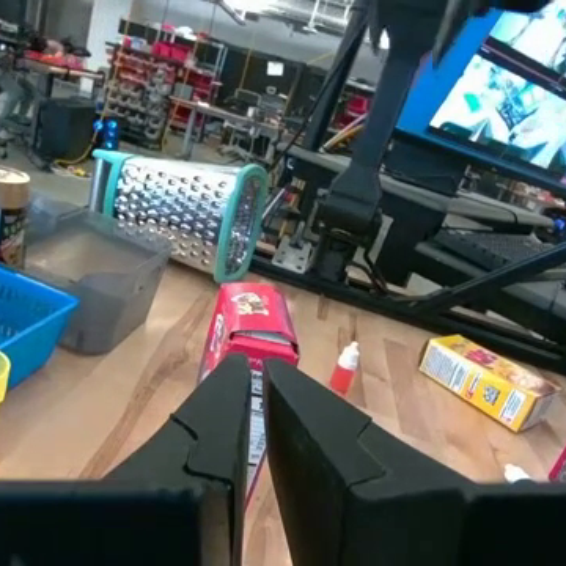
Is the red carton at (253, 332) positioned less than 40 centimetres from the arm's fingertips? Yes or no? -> Yes.
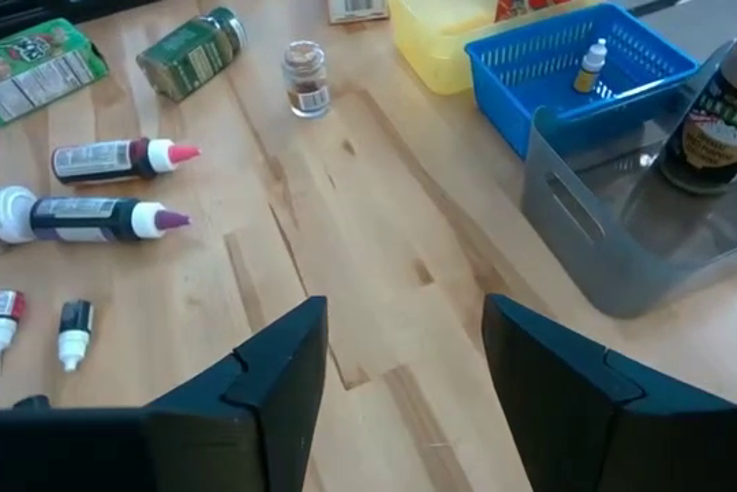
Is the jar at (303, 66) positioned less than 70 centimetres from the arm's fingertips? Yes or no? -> Yes.
